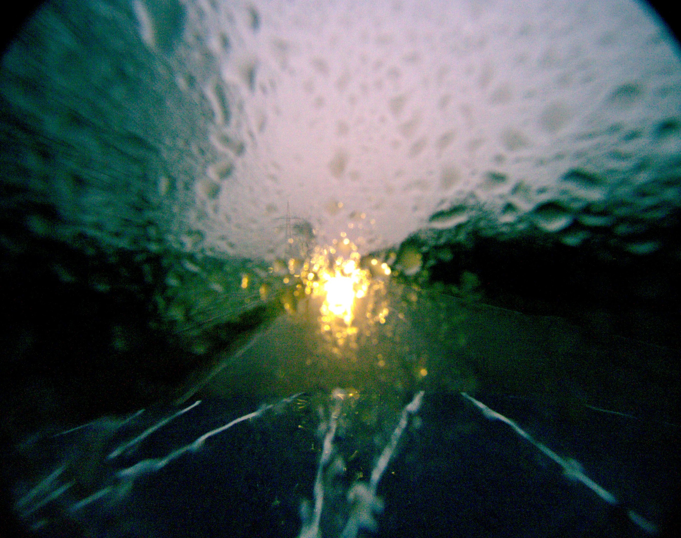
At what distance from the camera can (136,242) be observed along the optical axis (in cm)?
596

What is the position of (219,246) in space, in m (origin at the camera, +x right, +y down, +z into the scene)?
(-5.50, -1.12, 10.73)

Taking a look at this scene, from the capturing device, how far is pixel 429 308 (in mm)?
9796

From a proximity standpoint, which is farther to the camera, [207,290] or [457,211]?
[207,290]

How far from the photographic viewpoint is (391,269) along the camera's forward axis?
1997 inches

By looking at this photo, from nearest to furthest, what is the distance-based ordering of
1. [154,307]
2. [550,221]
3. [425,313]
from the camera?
[154,307] → [425,313] → [550,221]

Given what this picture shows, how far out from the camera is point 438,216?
1411 inches

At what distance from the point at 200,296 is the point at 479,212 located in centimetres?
3567

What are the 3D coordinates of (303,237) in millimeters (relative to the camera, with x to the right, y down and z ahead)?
(-5410, -4775, 33934)

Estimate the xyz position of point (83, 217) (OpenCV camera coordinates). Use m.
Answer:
(-5.09, -1.07, 4.71)

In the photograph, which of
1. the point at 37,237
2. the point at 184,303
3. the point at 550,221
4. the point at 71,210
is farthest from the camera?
the point at 184,303

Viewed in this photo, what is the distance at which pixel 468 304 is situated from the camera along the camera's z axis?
1069cm

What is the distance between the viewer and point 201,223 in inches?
320

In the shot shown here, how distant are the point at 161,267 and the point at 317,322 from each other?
455cm

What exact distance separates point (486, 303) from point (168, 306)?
464 inches

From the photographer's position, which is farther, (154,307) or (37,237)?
(154,307)

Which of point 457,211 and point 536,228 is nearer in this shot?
point 536,228

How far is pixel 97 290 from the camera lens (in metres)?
4.73

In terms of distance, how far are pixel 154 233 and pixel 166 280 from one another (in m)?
1.30

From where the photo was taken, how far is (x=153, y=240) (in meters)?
6.41

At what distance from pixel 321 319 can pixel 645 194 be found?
1334 centimetres

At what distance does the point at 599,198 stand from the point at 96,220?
630 inches

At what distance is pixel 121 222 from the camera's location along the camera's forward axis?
6061 millimetres
